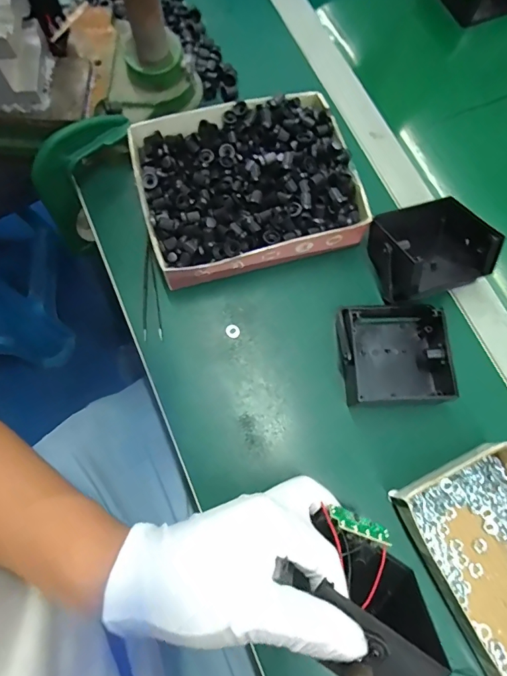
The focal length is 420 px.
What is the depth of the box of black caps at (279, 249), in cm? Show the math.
Edge pixels: (145, 224), (357, 171)
True span ≈ 21.5 cm
Span in pixels = √((357 - 145)² + (224 - 171)²) = 219 px
Distance = focal length · true span / span in pixels = 420 · 21.5 / 219 = 41.2 cm
